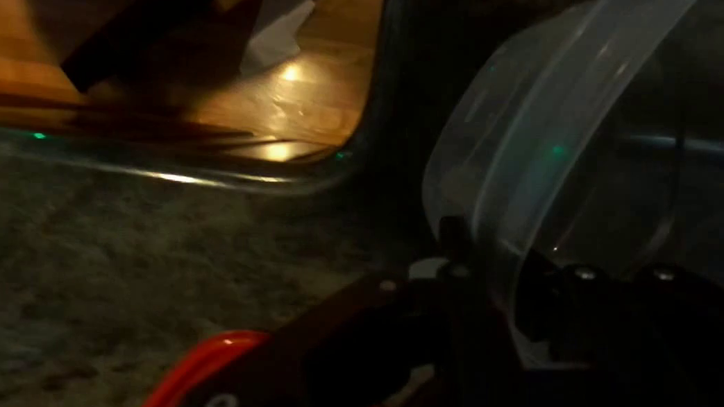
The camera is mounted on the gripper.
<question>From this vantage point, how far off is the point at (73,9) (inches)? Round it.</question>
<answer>approximately 48 in</answer>
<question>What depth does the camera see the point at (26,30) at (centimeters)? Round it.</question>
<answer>approximately 124 cm</answer>
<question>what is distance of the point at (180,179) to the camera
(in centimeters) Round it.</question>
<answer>approximately 31 cm</answer>
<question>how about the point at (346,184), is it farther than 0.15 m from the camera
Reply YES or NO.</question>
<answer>YES</answer>
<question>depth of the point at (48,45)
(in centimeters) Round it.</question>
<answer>approximately 124 cm</answer>
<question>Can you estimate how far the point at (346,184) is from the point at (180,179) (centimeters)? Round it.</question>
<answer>approximately 10 cm</answer>
